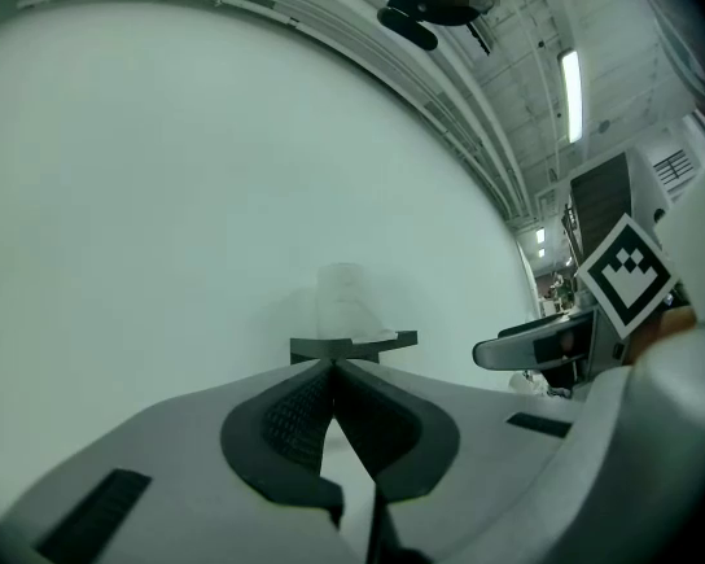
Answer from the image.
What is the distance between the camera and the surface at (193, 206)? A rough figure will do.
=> 22 centimeters.
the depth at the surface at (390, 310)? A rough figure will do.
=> Roughly 43 centimeters.
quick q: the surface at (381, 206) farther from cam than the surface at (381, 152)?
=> no
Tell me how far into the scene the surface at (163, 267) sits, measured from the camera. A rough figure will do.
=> 19 centimeters or so.
